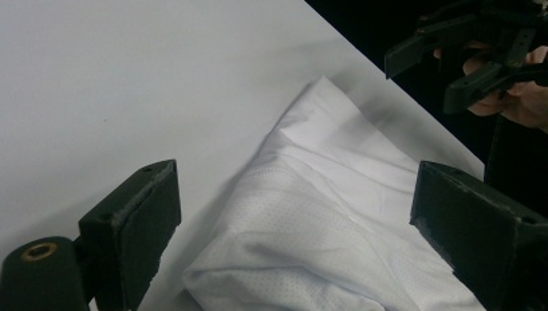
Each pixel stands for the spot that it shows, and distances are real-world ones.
Q: Could you work out the distance between the point at (335,169) and the point at (66,192)? Reply in plain English.
A: Measured point to point, the point at (335,169) and the point at (66,192) are 16.7 centimetres apart.
Q: Ranking the point at (539,114) and the point at (268,193) by distance from the camera, which comes out farther? Reply in plain English.
A: Of the point at (539,114) and the point at (268,193), the one farther from the camera is the point at (539,114).
Q: Tell me the distance from the viewpoint to the point at (66,192). Reply in plain English.
A: From the viewpoint of this photo, the point at (66,192) is 11.7 centimetres away.
Q: Estimate depth: the point at (335,169). Reply in plain English.
A: The point at (335,169) lies at roughly 22.0 centimetres from the camera.
Q: depth from camera for the point at (36,178)
Reply in plain English.
A: The point at (36,178) lies at roughly 11.5 centimetres from the camera.
